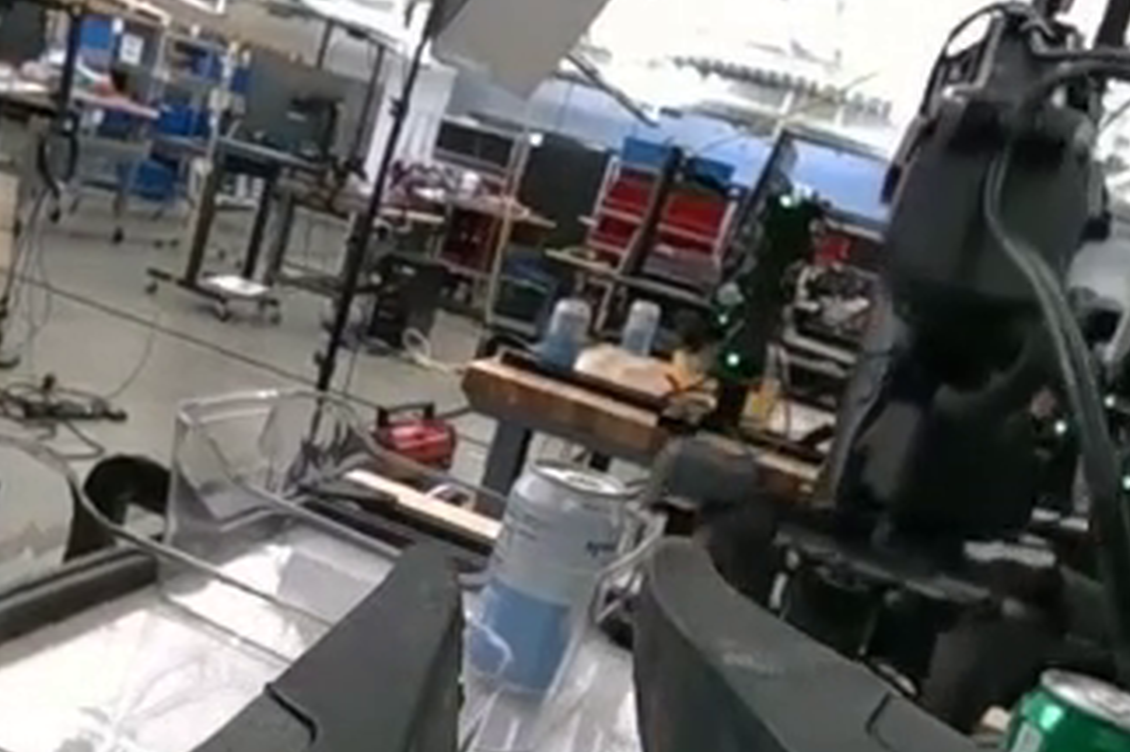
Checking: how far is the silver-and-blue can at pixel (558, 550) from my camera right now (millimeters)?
554 millimeters
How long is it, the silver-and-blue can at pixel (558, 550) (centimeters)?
11.2 centimeters
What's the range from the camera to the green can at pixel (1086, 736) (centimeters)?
48.2 centimeters
